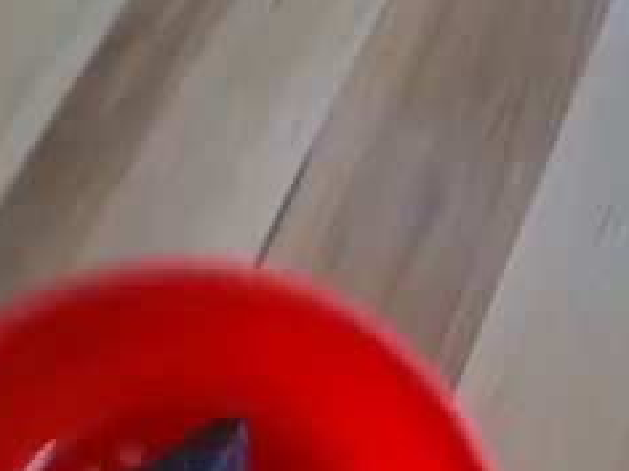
- the surface at 65,200 distance to camera (cm): 16
- the surface at 366,139 distance from lens (cm): 17
- distance camera to the surface at 486,208 (cm): 17
